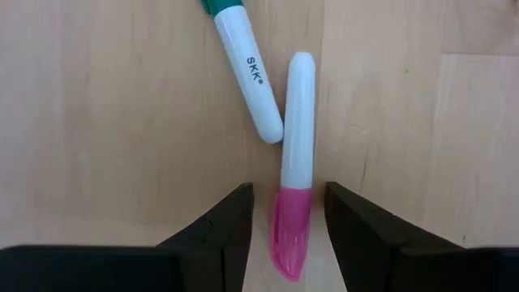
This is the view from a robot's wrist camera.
Going sideways, which direction moves the gripper away from the white marker located at x=228, y=11: right or left?
Options: right | left
right
Does the white marker located at x=228, y=11 need to move down or up in the image so that it reaches the pink-capped marker located at x=293, y=201?
Options: down | up
down
